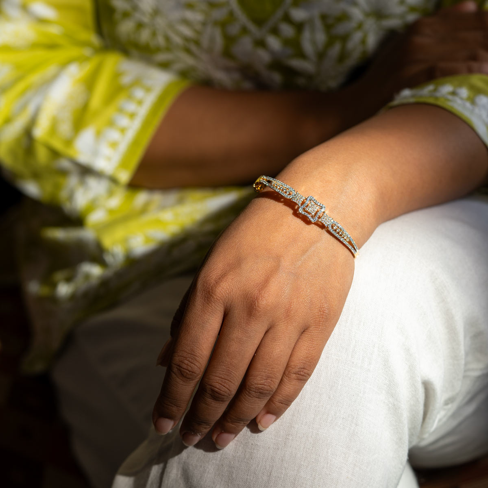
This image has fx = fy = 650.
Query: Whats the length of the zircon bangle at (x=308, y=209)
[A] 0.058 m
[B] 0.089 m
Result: [A] 0.058 m
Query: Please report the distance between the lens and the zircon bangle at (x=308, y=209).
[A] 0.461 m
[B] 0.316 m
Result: [B] 0.316 m
